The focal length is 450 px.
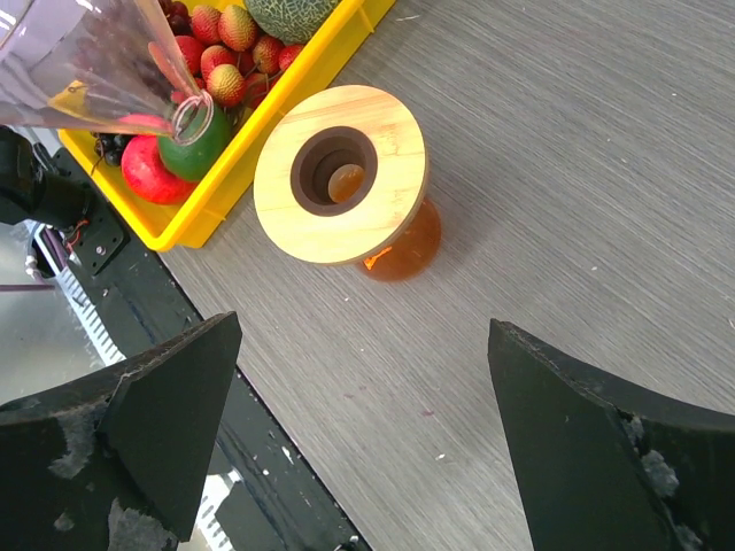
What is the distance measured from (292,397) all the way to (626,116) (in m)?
0.378

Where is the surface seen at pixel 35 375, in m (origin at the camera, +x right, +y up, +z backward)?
(-0.411, -0.124, -0.547)

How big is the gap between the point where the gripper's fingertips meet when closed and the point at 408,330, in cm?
25.0

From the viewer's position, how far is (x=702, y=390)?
1.022 feet

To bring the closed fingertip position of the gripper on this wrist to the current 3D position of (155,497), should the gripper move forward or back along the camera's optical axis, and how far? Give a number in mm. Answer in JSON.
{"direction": "back", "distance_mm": 55}

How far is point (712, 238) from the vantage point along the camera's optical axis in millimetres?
327

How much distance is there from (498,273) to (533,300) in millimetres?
35

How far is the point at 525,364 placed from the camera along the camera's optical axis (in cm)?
11.5

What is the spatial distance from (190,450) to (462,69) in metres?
0.414

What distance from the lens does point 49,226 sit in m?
0.599

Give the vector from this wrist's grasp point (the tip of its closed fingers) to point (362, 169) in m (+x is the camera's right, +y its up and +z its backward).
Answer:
(-0.002, 0.088, -0.147)

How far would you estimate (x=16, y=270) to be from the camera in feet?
1.966

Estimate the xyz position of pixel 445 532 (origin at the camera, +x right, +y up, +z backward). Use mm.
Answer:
(60, -203, -353)

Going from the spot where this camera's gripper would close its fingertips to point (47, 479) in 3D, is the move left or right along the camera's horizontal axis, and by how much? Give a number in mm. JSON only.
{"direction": "left", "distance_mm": 42}

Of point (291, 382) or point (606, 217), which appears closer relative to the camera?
point (606, 217)

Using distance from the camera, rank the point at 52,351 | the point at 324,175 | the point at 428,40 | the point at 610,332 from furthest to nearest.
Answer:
the point at 52,351
the point at 428,40
the point at 610,332
the point at 324,175

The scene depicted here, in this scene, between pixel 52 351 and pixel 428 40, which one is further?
pixel 52 351

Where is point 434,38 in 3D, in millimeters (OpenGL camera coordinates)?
(65, 233, -440)

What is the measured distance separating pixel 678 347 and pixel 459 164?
224 millimetres

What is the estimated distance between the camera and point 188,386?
0.111 meters

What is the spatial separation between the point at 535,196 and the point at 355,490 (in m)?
0.293

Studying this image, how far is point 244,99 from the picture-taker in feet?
1.476

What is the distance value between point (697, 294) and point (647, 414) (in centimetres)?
31.9

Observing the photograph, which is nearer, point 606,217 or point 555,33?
point 606,217

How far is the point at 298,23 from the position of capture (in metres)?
0.417

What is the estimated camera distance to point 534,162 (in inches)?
15.08

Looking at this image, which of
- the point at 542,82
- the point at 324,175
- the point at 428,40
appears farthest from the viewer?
the point at 428,40
